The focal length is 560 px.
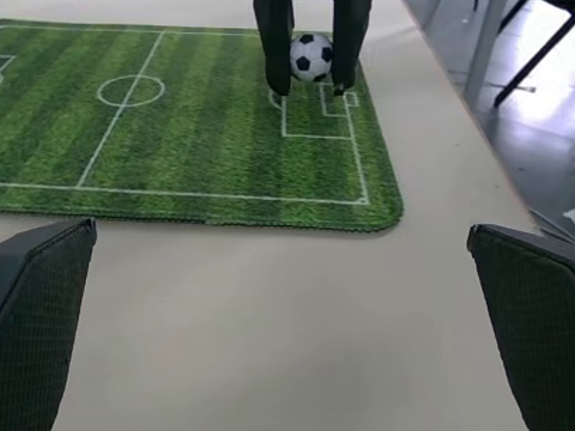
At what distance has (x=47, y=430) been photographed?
0.076 m

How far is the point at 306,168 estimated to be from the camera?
215 millimetres

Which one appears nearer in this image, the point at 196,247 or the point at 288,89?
the point at 196,247

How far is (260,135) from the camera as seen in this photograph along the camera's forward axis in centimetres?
23.3

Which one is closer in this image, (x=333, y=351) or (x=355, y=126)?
(x=333, y=351)

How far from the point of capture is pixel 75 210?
184 millimetres

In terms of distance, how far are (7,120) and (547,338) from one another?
9.03 inches

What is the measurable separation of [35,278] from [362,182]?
15.3 cm

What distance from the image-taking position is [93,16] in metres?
0.351

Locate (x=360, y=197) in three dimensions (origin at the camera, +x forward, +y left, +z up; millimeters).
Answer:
(202, -25, 6)

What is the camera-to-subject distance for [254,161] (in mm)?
218

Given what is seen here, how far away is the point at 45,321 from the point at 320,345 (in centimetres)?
8.7

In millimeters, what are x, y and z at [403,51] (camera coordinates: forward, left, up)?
(327, -67, 96)

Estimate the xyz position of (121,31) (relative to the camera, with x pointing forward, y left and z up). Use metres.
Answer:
(0.331, 0.101, 0.113)

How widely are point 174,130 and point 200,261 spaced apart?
8.4 centimetres

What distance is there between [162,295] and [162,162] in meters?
0.070

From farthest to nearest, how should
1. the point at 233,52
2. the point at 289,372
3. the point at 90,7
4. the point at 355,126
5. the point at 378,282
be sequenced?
the point at 90,7 > the point at 233,52 > the point at 355,126 > the point at 378,282 > the point at 289,372

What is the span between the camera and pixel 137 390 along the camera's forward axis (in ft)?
0.432

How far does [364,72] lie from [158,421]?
0.720 feet

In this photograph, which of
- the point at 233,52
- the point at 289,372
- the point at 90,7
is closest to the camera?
the point at 289,372

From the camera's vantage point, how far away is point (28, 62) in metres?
0.287

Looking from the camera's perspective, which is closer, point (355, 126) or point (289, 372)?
point (289, 372)

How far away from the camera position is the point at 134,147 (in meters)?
0.220
